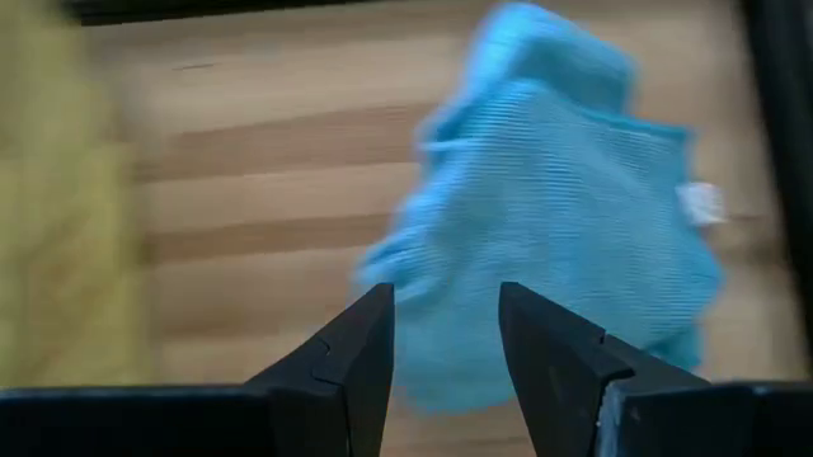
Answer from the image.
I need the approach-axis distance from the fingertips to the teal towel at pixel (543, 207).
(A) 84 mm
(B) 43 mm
A
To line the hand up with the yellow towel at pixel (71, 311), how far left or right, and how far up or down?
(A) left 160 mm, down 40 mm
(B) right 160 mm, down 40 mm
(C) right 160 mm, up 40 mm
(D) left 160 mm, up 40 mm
A
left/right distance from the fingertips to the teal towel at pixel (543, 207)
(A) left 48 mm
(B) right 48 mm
B
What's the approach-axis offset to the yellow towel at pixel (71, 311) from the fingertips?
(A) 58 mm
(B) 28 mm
A
